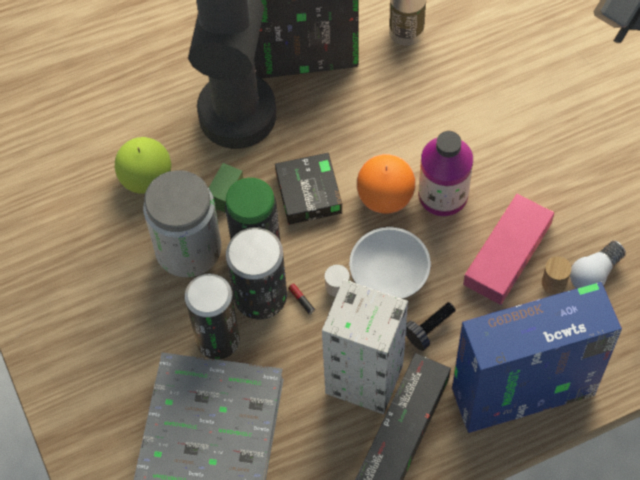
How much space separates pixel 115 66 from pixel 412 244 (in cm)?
48.1

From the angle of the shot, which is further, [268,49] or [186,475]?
[268,49]

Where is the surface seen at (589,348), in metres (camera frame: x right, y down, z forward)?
(0.289, 0.116, 1.531)

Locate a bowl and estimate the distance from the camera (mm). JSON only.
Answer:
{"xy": [390, 262], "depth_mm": 1763}

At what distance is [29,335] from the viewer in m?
1.734

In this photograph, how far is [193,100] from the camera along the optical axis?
1884 millimetres

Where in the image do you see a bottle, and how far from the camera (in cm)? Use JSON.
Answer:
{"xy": [445, 174], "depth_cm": 171.2}

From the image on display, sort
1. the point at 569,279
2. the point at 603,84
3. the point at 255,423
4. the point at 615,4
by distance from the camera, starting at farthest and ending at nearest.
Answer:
the point at 603,84 > the point at 569,279 > the point at 255,423 > the point at 615,4

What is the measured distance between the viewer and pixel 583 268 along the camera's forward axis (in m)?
1.711

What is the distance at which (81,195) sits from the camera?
5.977 feet

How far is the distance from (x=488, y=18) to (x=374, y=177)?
13.08 inches

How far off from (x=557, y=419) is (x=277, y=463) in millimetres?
331

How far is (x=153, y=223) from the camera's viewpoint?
166.9 cm

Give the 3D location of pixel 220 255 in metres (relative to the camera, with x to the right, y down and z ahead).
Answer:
(-0.124, 0.019, 1.778)

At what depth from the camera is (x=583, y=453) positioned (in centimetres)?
255.1

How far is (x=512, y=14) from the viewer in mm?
1936

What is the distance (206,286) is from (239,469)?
21.1 cm

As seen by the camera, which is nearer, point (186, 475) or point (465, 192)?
point (186, 475)

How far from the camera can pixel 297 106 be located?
1.876 meters
